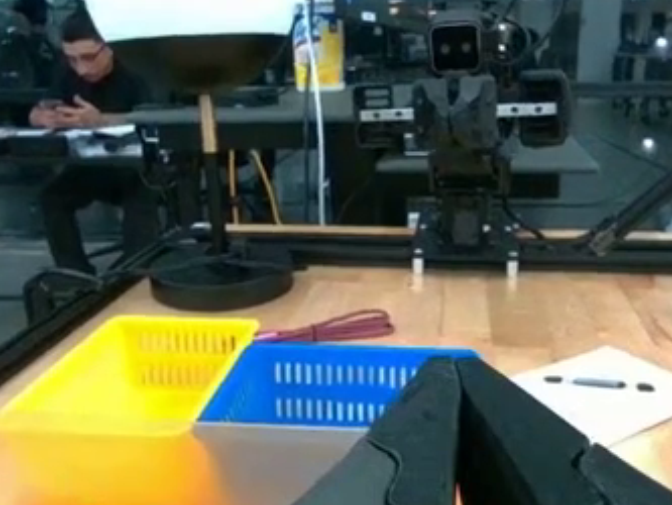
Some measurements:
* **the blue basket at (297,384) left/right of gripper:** Left
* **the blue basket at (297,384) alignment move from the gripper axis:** Left 65 millimetres and down 166 millimetres
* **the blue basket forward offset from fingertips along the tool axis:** 292 millimetres
